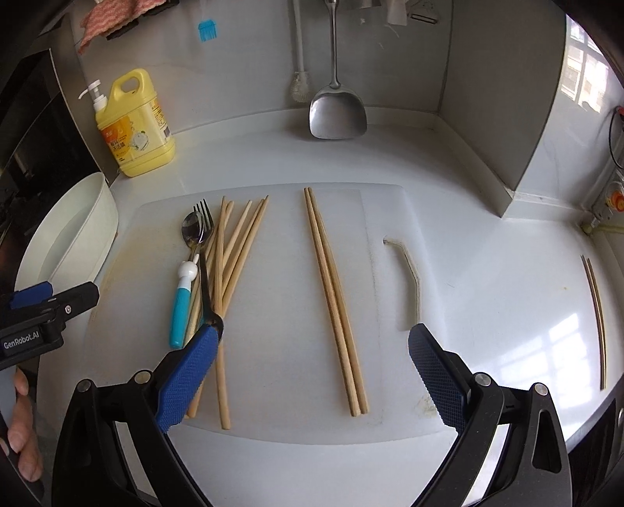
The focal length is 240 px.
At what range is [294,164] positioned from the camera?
1.070 feet

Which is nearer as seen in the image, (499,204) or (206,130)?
(499,204)

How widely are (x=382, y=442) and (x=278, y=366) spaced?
99mm

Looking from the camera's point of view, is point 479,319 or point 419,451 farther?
point 479,319

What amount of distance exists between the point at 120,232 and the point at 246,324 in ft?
0.938

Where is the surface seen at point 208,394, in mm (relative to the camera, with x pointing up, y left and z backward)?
(-101, 83, -156)

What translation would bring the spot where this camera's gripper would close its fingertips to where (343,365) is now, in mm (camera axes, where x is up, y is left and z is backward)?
(-36, -21, -35)

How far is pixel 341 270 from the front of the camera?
0.212 m

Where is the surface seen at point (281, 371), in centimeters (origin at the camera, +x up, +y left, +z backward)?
(-7.9, 2.4, -16.7)

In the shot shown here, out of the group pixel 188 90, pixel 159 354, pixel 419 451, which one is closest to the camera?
pixel 419 451

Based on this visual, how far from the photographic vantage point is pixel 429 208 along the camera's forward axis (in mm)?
268

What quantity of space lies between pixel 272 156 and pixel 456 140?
0.325m

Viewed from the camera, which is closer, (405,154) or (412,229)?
(412,229)

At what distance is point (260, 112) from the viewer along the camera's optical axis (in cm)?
38.5

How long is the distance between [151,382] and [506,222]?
0.393m

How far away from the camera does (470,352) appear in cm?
17.0

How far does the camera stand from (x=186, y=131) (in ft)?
1.272

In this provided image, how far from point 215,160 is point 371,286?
1.098ft

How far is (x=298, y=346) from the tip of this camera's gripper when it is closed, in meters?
0.055

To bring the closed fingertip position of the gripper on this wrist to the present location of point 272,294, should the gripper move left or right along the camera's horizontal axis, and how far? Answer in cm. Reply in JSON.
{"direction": "left", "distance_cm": 3.7}

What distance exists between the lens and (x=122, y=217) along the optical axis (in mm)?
306

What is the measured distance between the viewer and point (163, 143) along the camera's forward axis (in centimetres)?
34.5

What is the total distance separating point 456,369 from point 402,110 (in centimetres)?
47.4

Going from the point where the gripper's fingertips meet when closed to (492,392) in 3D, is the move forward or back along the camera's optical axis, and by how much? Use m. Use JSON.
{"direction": "back", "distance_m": 0.074}

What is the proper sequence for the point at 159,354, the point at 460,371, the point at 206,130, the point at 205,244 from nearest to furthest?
the point at 460,371, the point at 159,354, the point at 205,244, the point at 206,130

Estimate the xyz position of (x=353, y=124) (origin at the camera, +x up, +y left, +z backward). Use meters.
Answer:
(0.229, -0.065, -0.337)

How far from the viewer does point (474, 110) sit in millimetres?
266
